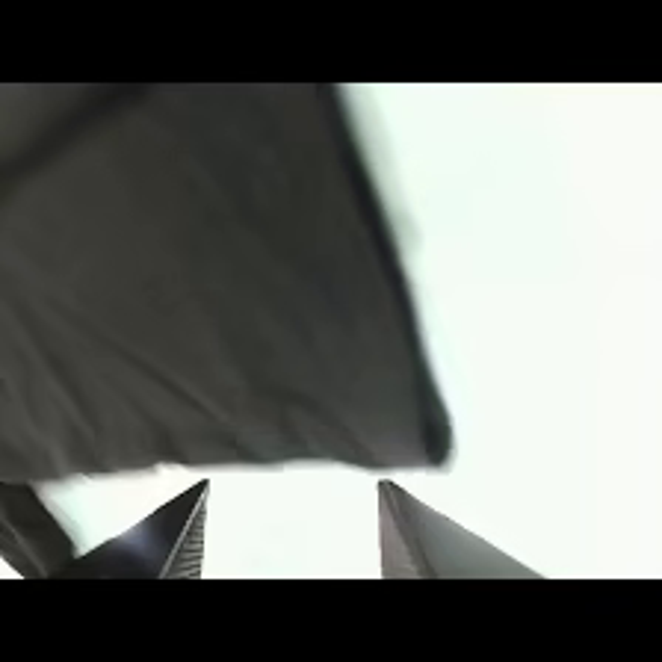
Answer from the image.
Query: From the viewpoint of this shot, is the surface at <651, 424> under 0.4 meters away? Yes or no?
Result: yes
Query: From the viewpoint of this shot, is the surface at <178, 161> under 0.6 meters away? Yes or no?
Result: yes
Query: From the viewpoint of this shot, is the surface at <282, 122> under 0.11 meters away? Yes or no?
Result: no
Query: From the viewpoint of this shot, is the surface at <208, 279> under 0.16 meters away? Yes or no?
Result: no
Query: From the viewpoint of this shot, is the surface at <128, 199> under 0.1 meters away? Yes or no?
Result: no
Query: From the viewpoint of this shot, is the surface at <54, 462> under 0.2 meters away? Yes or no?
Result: no
